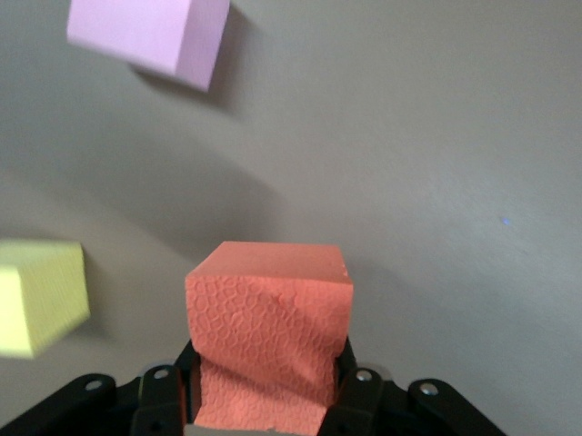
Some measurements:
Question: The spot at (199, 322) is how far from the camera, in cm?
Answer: About 12.4 cm

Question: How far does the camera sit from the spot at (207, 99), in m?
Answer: About 0.248 m

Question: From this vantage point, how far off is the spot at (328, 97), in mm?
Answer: About 243 mm

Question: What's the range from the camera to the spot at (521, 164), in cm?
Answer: About 24.4 cm

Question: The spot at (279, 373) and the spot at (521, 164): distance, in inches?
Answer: About 8.8 in

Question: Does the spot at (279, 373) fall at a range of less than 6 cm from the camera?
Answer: Nope

